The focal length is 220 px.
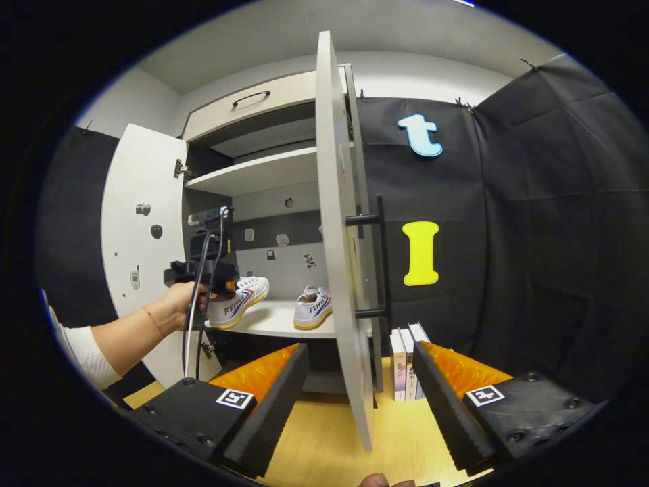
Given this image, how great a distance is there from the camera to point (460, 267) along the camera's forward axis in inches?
34.32

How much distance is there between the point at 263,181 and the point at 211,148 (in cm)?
26.3

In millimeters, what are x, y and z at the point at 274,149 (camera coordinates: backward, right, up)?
(-733, -201, 395)

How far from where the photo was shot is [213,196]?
0.68m

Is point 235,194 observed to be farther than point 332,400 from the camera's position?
Yes

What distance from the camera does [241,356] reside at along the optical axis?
2.065 feet

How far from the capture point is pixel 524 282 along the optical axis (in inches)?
23.39

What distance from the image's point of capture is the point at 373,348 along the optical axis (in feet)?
1.44

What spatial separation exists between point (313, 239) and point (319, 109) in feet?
1.89

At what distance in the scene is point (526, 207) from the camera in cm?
57.1

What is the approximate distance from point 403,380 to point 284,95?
0.94 meters

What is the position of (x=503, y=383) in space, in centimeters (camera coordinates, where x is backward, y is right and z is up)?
(-4.9, 7.4, -7.0)

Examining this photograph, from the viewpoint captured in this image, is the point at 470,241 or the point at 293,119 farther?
the point at 470,241

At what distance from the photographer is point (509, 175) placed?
645 mm

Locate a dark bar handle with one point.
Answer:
[382,258]

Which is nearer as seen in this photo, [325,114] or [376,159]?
[325,114]

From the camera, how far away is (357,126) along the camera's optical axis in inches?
15.60

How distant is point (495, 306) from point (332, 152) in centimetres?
109.8
